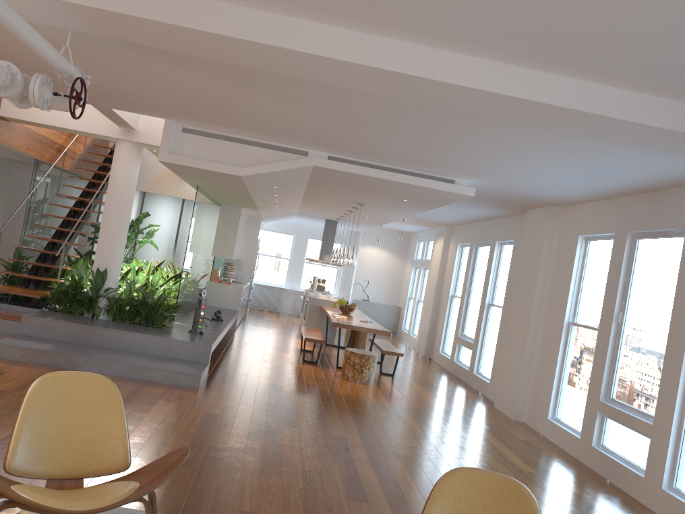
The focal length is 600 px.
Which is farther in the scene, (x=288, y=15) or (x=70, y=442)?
(x=288, y=15)

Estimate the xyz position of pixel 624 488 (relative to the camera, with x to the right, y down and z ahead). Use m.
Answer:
(2.47, 2.03, 5.24)

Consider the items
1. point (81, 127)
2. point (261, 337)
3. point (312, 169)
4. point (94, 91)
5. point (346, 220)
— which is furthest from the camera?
point (346, 220)

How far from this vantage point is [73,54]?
4.42m

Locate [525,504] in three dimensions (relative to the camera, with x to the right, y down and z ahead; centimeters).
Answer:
(77, 103, 250)

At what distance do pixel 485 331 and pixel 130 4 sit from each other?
757 cm

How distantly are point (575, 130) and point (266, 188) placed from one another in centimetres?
471

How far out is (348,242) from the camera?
53.7ft

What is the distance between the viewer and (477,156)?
5446 mm

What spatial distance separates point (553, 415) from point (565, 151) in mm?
3443

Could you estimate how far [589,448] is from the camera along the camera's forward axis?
19.3ft

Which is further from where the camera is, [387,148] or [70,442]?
[387,148]

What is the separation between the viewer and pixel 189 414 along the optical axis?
206 inches

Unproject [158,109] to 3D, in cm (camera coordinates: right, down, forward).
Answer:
(-180, -144, 584)

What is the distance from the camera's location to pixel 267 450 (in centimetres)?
465

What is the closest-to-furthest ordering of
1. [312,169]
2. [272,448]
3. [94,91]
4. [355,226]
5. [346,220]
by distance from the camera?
[272,448] → [94,91] → [312,169] → [346,220] → [355,226]

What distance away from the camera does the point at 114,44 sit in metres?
4.01

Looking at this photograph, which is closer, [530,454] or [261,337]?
[530,454]

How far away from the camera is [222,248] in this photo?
436 inches

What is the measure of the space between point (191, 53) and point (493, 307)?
6.88 meters

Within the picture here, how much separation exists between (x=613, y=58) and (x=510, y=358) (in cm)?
541

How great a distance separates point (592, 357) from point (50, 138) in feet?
25.7

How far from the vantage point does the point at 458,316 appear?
1077 cm
